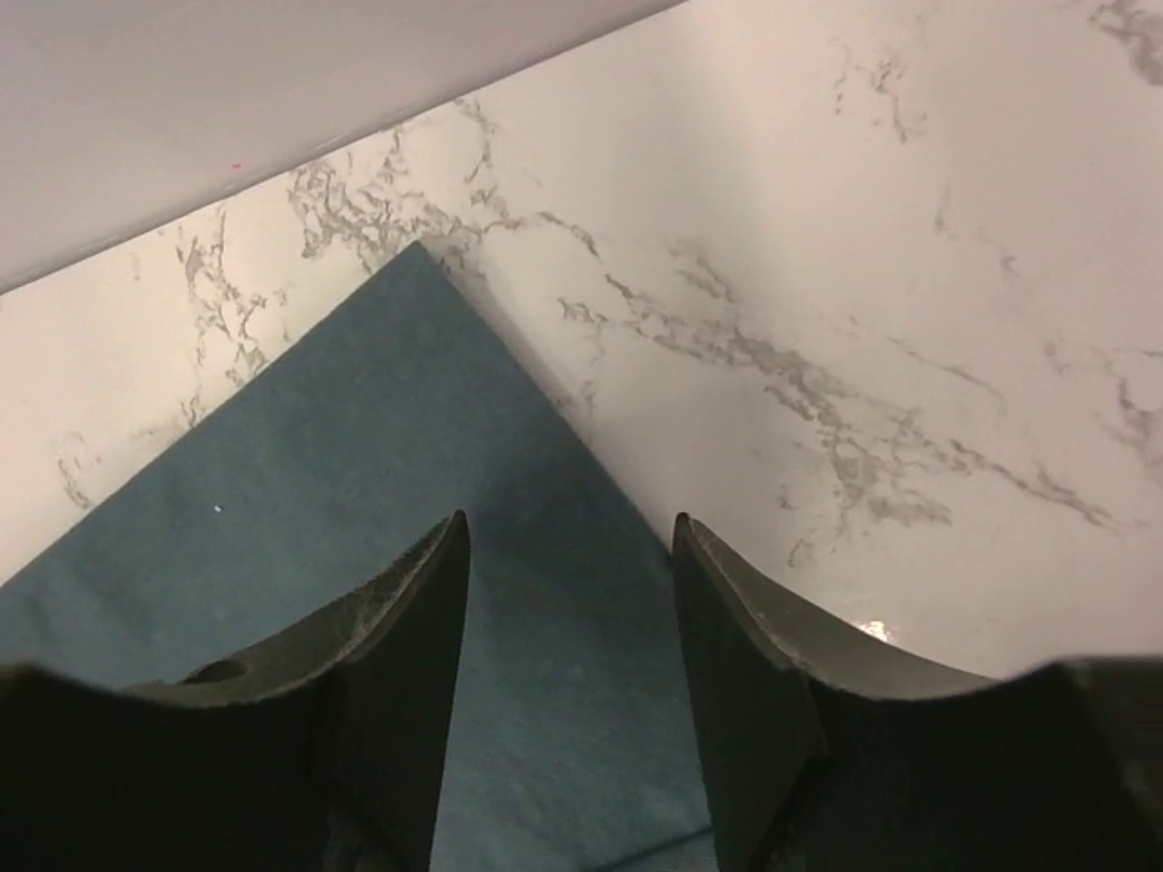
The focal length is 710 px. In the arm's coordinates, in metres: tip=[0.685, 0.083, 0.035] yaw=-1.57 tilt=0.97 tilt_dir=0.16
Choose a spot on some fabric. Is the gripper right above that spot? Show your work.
Fabric: pixel (397, 418)
Where the gripper would land: (580, 533)
Offset right in the picture ≈ -0.042 m
Offset up in the picture ≈ 0.027 m
Picture right, in the arm's axes = (cos(yaw), sin(yaw)) = (cos(-1.57), sin(-1.57)) = (0.001, -1.000)
Picture up, in the arm's axes = (-sin(yaw), cos(yaw)) = (1.000, 0.001)
Move = offset right × picture right + offset up × picture up = -0.042 × (0.001, -1.000) + 0.027 × (1.000, 0.001) = (0.027, 0.042) m
Target = tip + move = (0.685, 0.083) + (0.027, 0.042) = (0.712, 0.125) m
Distance to move = √(0.027² + 0.042²) = 0.050 m
Lined up (within 0.02 m)? 0.050 ≥ 0.02, so no
